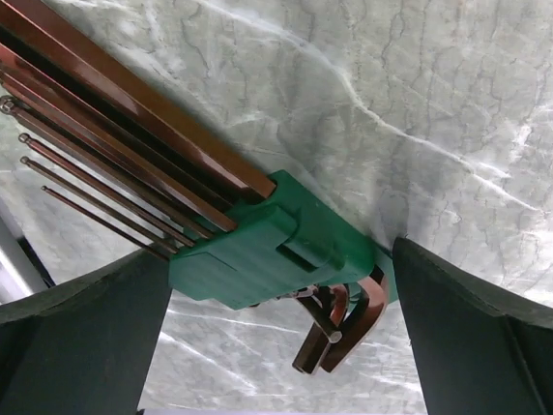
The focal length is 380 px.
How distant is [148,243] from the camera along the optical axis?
151 mm

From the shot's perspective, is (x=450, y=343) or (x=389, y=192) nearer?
(x=450, y=343)

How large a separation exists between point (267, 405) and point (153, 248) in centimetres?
18.7

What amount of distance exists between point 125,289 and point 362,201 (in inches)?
3.10

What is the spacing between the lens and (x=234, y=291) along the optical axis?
13.5 cm

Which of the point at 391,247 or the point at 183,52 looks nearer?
the point at 183,52

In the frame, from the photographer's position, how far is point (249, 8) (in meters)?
0.090

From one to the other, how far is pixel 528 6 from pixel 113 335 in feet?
0.428

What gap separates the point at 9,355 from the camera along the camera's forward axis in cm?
6.6

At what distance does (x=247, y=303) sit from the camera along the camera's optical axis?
0.139m

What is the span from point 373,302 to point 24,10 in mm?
139

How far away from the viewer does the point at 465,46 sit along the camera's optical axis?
9.2 cm

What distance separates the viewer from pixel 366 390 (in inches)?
9.44

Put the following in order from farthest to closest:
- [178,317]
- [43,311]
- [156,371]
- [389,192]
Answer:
[156,371]
[178,317]
[389,192]
[43,311]

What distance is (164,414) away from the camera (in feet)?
1.020

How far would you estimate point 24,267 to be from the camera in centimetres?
16.8

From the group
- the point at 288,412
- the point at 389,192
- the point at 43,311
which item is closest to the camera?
the point at 43,311

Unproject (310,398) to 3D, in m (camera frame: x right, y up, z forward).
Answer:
(0.023, -0.127, 0.253)

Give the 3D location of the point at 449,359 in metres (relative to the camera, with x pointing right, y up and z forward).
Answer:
(0.042, -0.037, 0.091)

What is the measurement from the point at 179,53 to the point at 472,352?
0.099 metres

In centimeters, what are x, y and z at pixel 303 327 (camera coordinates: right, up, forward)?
(1.3, -6.0, 19.0)

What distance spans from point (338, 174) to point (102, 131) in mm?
70

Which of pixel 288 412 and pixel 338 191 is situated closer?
pixel 338 191
